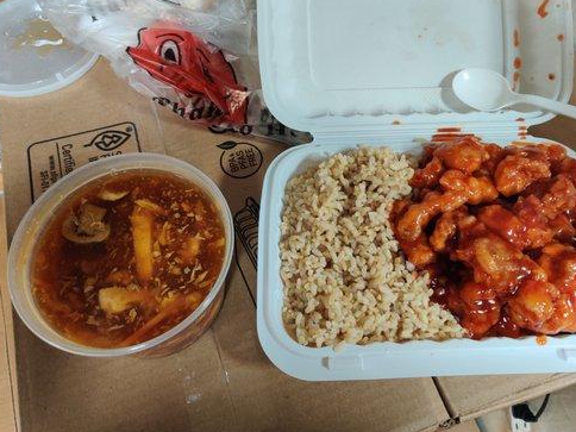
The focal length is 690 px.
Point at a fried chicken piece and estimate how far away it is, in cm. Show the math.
Pixel: (495, 260)
Endpoints: (461, 238), (542, 279)
Size in pixels = sqrt((542 - 461)**2 + (279 - 238)**2) = 91 px
Actual size ~ 4.6 cm
Depth = focal length * actual size / size in pixels = 690 * 4.6 / 91 = 34.9 cm
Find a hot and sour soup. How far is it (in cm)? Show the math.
Pixel: (127, 258)
Endpoints: (42, 313), (213, 201)
Size in pixels = sqrt((213 - 42)**2 + (313 - 201)**2) = 204 px
Actual size ~ 11.1 cm
Depth = focal length * actual size / size in pixels = 690 * 11.1 / 204 = 37.5 cm
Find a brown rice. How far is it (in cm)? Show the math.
Pixel: (354, 257)
Endpoints: (330, 160), (373, 340)
Size in pixels = sqrt((373 - 330)**2 + (340 - 160)**2) = 185 px
Actual size ~ 10.0 cm
Depth = focal length * actual size / size in pixels = 690 * 10.0 / 185 = 37.3 cm
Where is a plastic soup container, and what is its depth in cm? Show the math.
Pixel: (61, 199)
Endpoints: (8, 265), (232, 242)
Size in pixels = sqrt((232 - 8)**2 + (265 - 242)**2) = 225 px
Actual size ~ 12.2 cm
Depth = focal length * actual size / size in pixels = 690 * 12.2 / 225 = 37.4 cm
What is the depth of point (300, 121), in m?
0.415
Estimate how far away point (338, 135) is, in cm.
41.4
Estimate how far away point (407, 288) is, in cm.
36.1
